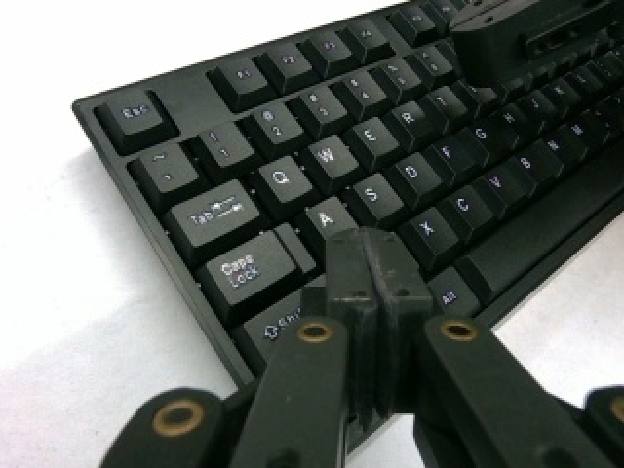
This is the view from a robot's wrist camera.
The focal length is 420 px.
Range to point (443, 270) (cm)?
13.5 centimeters or so.
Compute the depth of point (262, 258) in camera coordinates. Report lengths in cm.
Maybe 12.0 centimeters.
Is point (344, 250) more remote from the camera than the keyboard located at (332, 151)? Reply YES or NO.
NO
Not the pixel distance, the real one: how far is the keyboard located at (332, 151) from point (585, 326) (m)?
Best guess: 0.117 meters.
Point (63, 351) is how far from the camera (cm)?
Around 11.6 centimeters.
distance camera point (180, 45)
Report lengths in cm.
Estimated at 17.4 centimeters.
